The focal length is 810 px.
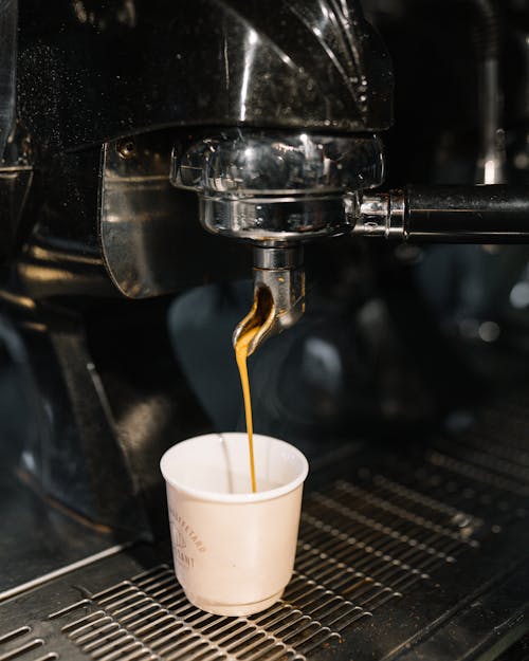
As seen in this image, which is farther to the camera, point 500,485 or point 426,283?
point 426,283

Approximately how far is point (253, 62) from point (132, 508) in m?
0.35

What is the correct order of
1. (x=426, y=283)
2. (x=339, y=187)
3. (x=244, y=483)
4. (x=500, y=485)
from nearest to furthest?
(x=339, y=187) → (x=244, y=483) → (x=500, y=485) → (x=426, y=283)

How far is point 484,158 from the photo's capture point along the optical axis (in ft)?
2.39

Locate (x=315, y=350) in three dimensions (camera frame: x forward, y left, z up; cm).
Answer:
(80, -5, -2)

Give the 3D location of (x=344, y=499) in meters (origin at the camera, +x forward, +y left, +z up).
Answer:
(0.68, -0.07, -0.14)

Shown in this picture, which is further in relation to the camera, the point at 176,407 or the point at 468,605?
the point at 176,407

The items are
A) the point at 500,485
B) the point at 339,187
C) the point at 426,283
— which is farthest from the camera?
the point at 426,283

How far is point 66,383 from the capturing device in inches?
24.9

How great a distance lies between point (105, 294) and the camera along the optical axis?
54cm

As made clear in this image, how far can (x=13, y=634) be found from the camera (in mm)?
494

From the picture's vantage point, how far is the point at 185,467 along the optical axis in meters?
0.54

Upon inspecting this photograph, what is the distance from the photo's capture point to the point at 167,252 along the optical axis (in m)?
0.54

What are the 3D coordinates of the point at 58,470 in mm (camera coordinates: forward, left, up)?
(664, 169, -114)

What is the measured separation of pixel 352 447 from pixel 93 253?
36 cm

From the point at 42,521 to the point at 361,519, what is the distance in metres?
0.25

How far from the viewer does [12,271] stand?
606mm

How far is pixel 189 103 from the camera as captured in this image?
0.43 meters

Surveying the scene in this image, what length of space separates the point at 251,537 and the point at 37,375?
27 cm

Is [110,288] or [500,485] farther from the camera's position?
[500,485]

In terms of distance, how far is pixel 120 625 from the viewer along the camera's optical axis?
50 cm

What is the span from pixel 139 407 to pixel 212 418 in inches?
3.2

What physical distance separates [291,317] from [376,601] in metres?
0.20
